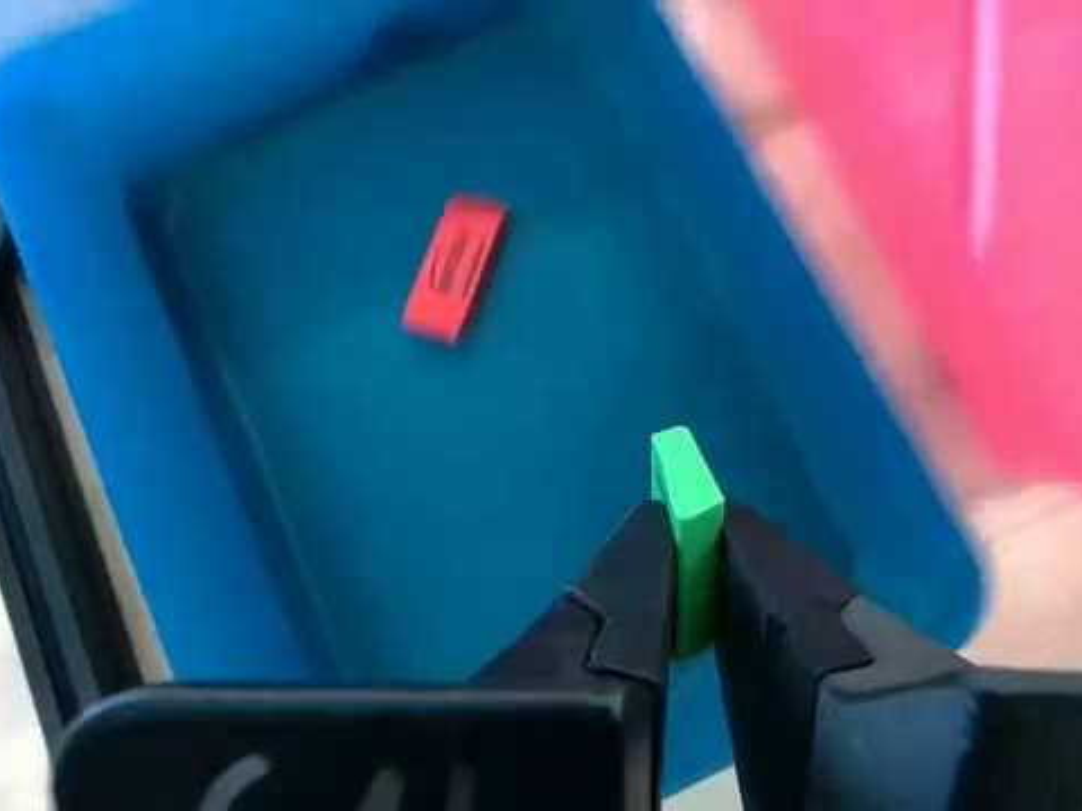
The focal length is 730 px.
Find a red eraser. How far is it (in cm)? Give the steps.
Position in the image: (456, 269)
Opposite edges: (429, 338), (483, 200)
Size in the image = sqrt((483 - 429)**2 + (338 - 200)**2) = 148 px
Real size ~ 5.1 cm
Depth = focal length * real size / size in the image = 730 * 5.1 / 148 = 25.2 cm
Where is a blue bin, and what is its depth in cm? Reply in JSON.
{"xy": [107, 226], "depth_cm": 23.4}
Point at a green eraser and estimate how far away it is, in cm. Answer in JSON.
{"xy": [684, 501], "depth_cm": 9.4}
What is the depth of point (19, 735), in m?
0.233
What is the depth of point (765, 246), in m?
0.204
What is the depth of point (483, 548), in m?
0.238
